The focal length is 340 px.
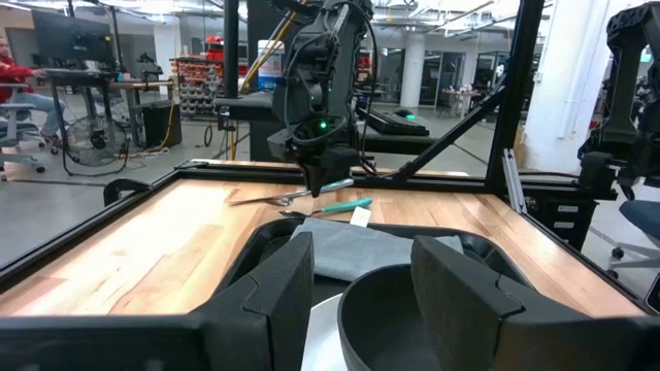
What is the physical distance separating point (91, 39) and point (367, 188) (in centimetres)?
407.7

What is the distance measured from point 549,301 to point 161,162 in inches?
152.70

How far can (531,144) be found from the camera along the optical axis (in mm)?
3580

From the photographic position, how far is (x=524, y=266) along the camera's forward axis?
0.487 metres

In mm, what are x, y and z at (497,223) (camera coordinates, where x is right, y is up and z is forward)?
(310, -64, 627)

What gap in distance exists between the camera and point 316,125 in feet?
1.659

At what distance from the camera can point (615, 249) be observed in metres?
1.793

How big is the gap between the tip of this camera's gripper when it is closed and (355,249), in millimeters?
368

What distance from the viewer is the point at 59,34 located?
3.334m

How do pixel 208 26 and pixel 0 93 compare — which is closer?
pixel 0 93

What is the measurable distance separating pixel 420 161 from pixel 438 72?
4224 millimetres

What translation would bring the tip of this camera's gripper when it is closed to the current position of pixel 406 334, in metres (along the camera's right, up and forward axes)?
(0.065, -0.128, 0.227)

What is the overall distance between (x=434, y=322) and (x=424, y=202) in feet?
2.100

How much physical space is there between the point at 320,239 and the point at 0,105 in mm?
4302

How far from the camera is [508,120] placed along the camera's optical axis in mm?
718

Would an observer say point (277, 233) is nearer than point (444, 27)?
Yes

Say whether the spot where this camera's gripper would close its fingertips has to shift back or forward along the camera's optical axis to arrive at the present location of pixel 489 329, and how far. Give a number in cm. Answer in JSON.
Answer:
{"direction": "back", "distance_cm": 4.7}

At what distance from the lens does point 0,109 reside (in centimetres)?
324.3

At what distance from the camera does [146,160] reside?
138.29 inches

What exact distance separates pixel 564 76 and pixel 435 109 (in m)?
1.664

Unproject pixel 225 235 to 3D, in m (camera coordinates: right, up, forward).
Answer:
(-0.172, -0.074, 0.533)

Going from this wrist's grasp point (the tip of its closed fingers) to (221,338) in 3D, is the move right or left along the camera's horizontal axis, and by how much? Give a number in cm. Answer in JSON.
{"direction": "left", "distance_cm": 2.3}

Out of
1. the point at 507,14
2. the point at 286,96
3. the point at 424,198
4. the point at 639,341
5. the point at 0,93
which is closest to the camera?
the point at 639,341

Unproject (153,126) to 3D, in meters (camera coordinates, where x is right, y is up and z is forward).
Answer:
(-2.023, 0.707, 3.732)

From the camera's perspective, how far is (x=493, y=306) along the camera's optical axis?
0.062 m

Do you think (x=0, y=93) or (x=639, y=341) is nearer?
(x=639, y=341)

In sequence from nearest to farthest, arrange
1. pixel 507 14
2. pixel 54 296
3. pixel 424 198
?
pixel 54 296, pixel 424 198, pixel 507 14
